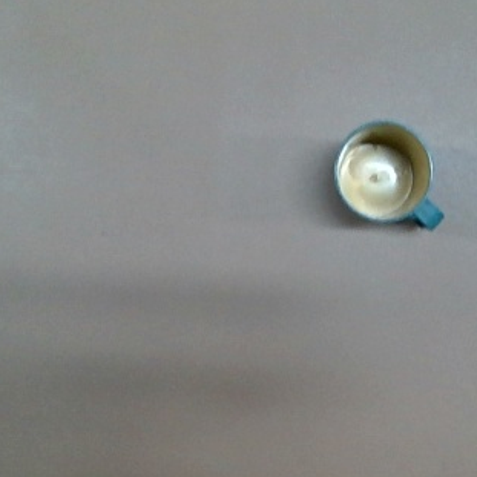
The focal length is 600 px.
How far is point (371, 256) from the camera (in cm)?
59.7
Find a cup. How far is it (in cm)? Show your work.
Location: (382, 163)
Edges: (384, 221), (398, 122)
Span in the image = √((398 − 384)² + (221 − 122)²) = 100 px
Real span ≈ 9.4 cm
Depth = focal length × real span ÷ span in the image = 600 × 9.4 ÷ 100 = 56.4 cm
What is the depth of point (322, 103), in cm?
57.5
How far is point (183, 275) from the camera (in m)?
0.607
